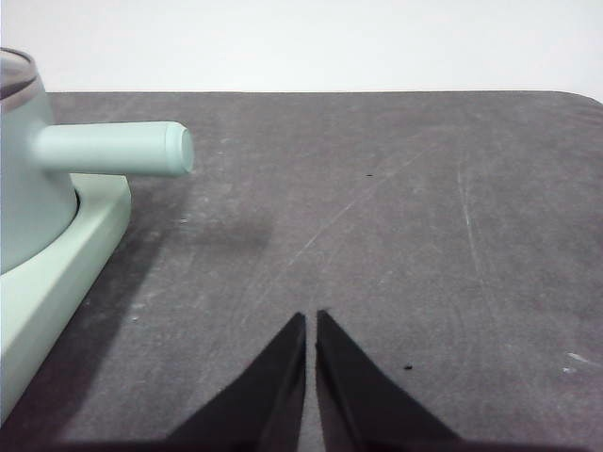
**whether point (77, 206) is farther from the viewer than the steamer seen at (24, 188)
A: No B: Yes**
B: Yes

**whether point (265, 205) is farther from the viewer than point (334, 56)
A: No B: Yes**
A: No

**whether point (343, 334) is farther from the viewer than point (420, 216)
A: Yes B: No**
B: No

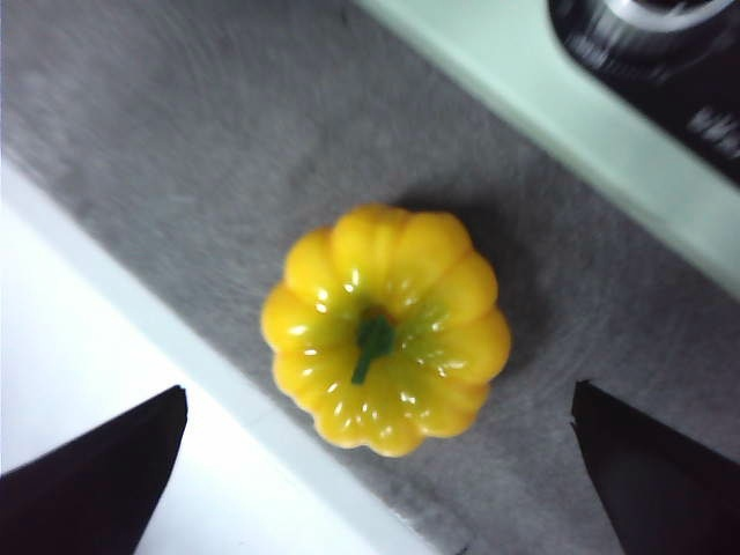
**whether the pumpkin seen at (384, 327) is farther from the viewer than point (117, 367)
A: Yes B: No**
B: No

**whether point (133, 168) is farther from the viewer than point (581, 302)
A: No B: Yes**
B: Yes

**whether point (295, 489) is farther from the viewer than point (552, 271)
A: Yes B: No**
A: Yes

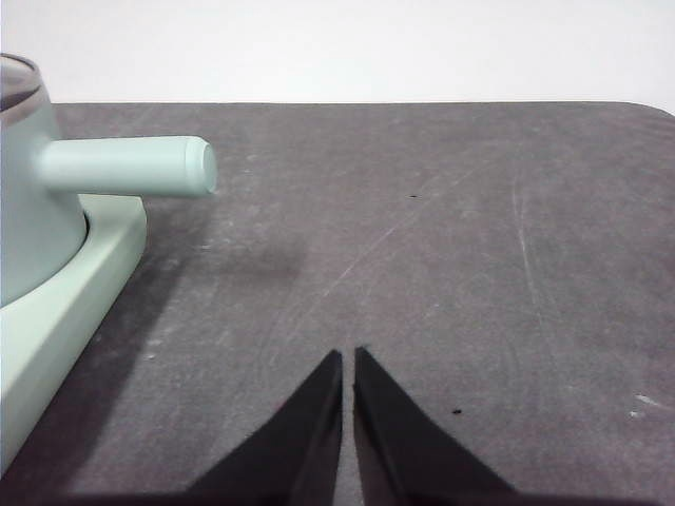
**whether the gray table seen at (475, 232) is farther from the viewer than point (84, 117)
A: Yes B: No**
B: No

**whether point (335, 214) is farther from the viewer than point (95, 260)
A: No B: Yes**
B: Yes

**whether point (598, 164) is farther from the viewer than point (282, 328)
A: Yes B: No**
A: Yes

